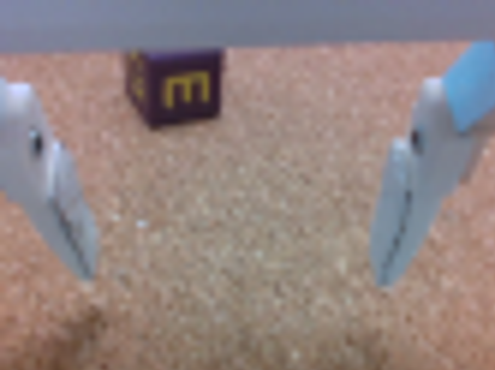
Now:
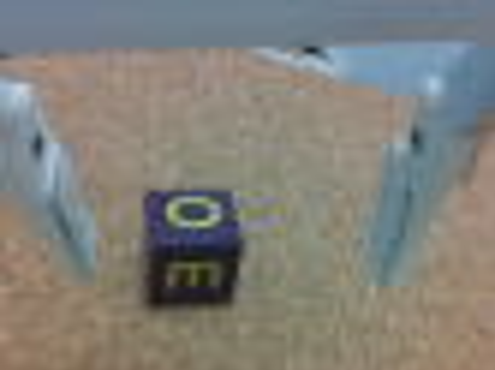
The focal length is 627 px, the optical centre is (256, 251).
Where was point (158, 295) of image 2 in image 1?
[157, 116]
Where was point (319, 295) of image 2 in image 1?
[289, 101]
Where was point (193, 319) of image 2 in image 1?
[193, 132]
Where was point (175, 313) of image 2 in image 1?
[175, 130]
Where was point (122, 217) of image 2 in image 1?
[95, 71]
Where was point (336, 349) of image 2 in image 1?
[318, 133]
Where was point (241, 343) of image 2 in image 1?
[239, 141]
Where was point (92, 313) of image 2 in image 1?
[104, 141]
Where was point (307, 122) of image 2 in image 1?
out of view
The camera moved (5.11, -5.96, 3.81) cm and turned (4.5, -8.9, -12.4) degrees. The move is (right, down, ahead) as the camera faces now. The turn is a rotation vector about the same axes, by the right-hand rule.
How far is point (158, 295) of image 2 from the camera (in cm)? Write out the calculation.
Same point in image 1: (157, 116)
Lens distortion: small
Corrected for the turn = (157, 116) rotated by (-4.5, 8.9, 12.4) degrees = (280, 160)
Disparity in y = 160 - 295 = -135 px
Pixels from centre = 160 - 251 = -91 px
Depth = (focal length * move down - pixels from centre * move ahead) / disparity = (627 * (-5.96) - (-91) * 3.81) / (-135) = (-3736.92 - (-346.71)) / (-135) = -3390.21 / (-135) = 25.1 cm
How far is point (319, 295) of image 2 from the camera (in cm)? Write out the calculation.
Same point in image 1: (289, 101)
Lens distortion: small
Corrected for the turn = (289, 101) rotated by (-4.5, 8.9, 12.4) degrees = (413, 170)
Disparity in y = 170 - 295 = -125 px
Pixels from centre = 170 - 251 = -81 px
Depth = (focal length * move down - pixels from centre * move ahead) / disparity = (627 * (-5.96) - (-81) * 3.81) / (-125) = (-3736.92 - (-308.61)) / (-125) = -3428.31 / (-125) = 27.4 cm
